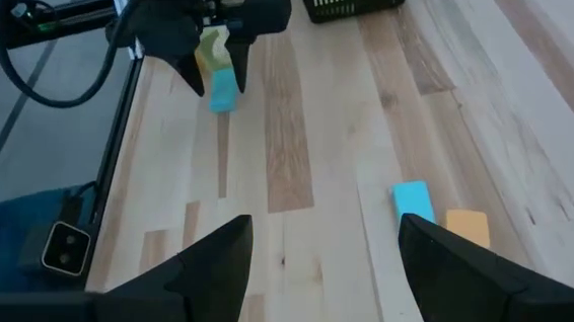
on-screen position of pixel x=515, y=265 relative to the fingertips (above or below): Below.
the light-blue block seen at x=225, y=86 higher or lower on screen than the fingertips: Higher.
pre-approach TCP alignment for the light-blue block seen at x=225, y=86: Left by 10.0 cm and up by 1.5 cm.
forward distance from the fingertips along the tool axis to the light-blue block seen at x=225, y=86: 32.1 cm.
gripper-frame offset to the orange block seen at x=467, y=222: Right by 12.0 cm, down by 6.7 cm and forward by 12.6 cm.
